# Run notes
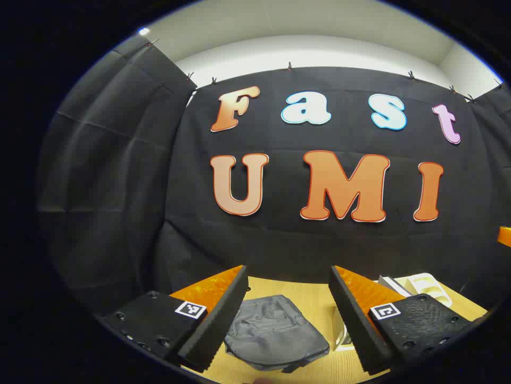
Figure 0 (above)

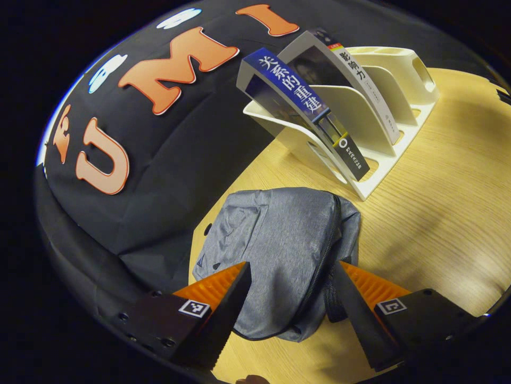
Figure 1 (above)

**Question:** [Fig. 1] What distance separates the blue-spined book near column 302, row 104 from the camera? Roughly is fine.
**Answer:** ~17 cm

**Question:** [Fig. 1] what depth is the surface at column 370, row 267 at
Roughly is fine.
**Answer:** ~14 cm

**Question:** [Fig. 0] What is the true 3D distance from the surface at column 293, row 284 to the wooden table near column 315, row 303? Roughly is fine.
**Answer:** ~19 cm

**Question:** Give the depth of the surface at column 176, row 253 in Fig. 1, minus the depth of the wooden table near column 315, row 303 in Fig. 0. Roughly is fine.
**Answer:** 24 cm

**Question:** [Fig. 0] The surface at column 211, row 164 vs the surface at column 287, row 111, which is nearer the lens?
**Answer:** The surface at column 287, row 111

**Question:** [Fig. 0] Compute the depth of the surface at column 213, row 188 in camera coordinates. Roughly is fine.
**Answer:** ~84 cm

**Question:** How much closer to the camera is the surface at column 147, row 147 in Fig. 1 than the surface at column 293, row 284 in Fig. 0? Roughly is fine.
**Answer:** 22 cm

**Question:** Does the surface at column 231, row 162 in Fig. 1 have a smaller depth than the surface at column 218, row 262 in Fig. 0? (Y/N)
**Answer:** Y

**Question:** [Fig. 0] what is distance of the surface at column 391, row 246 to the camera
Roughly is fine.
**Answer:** ~55 cm

